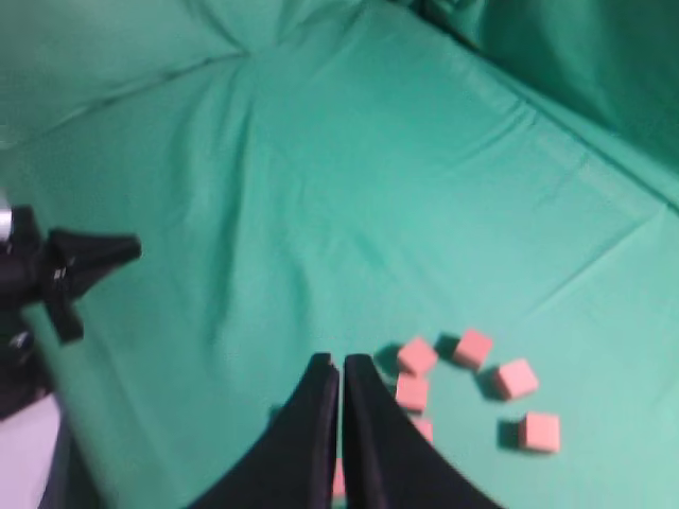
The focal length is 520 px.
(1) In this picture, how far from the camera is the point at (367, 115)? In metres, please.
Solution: 0.785 m
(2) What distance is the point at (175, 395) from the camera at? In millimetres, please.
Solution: 547 mm
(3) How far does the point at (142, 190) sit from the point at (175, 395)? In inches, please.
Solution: 11.8 in
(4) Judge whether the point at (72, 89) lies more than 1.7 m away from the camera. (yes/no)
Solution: no
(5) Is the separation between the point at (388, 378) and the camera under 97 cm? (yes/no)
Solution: yes
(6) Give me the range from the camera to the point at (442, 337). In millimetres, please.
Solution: 573 mm
